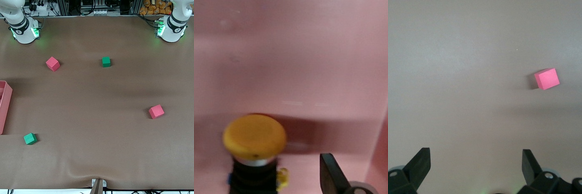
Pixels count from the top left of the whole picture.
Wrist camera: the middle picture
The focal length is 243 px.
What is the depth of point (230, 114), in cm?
17.2
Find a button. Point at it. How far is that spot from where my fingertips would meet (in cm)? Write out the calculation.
Where the fingertips would meet: at (249, 158), depth: about 16.4 cm
Button: at (253, 139), depth: about 15.3 cm
Forward = object depth - fingertip depth = 15.3 - 16.4 = -1.1 cm
Right of the fingertips: about 0.4 cm
Down from the fingertips: about -1.6 cm
Total distance = sqrt(forward^2 + right^2 + down^2) = sqrt((-1.1)^2 + 0.4^2 + (-1.6)^2) = 2.0 cm
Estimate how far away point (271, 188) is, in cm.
15.6
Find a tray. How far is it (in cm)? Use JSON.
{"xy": [251, 32], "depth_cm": 14.9}
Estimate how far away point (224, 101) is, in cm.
16.8
